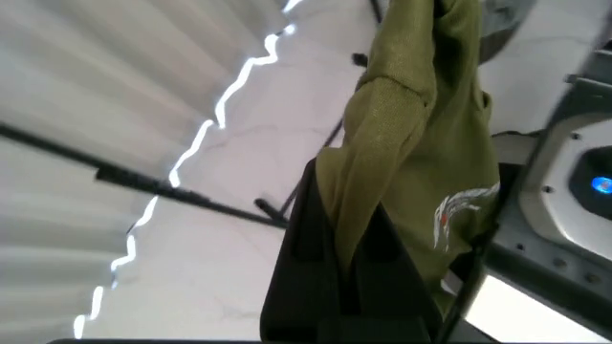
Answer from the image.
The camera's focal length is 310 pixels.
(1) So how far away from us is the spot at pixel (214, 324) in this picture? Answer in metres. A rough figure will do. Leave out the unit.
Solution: 1.20
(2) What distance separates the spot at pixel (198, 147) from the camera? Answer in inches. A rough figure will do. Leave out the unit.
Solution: 61
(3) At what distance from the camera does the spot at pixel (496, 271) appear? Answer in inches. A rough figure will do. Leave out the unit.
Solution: 12
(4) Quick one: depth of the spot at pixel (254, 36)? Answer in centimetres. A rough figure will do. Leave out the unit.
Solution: 141
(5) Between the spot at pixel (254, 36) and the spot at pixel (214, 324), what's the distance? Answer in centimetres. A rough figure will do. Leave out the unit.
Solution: 123
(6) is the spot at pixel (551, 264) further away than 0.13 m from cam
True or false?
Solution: true
